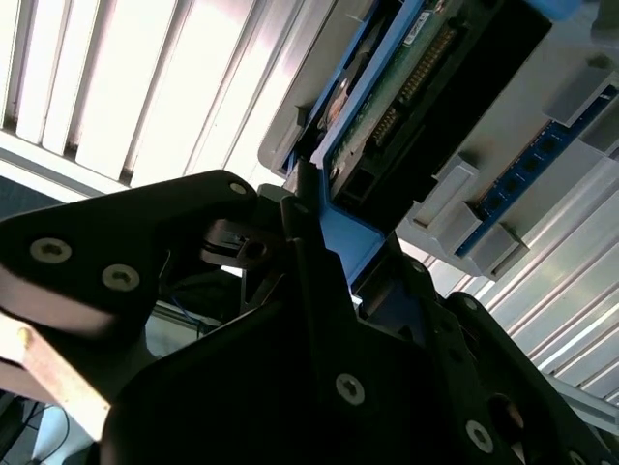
Question: The surface at x=263, y=58 is less than 4 inches from camera, true?
Answer: No

Question: Which lies at the greater depth: the surface at x=323, y=185 or the surface at x=40, y=227?
Answer: The surface at x=323, y=185

Question: Report the depth value at the surface at x=362, y=26. A rough figure will do.
Answer: 8 inches

Question: Determine whether the surface at x=425, y=313 is positioned farther from the camera than the surface at x=192, y=91.
Answer: No

Question: Based on this photo, what's the distance between the surface at x=425, y=313 and the surface at x=362, y=26? A rough figure will do.
Answer: 7 inches

Question: How far does the surface at x=434, y=307 lie from the point of view of this shot? A rough figure will do.
Answer: 4 inches

